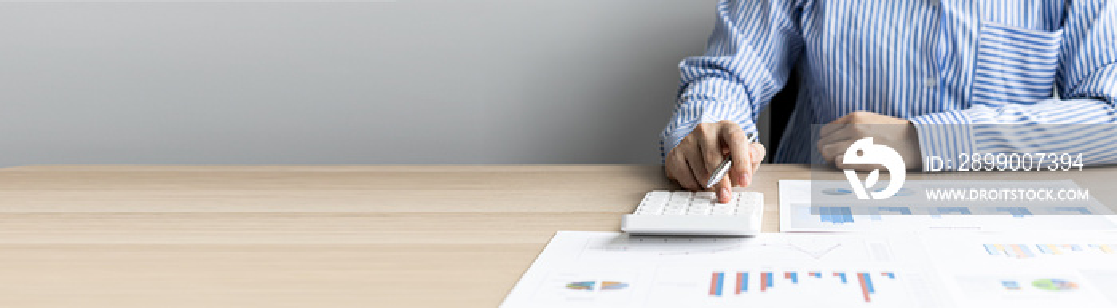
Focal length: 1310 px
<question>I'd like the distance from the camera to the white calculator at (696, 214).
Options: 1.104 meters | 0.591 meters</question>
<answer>1.104 meters</answer>
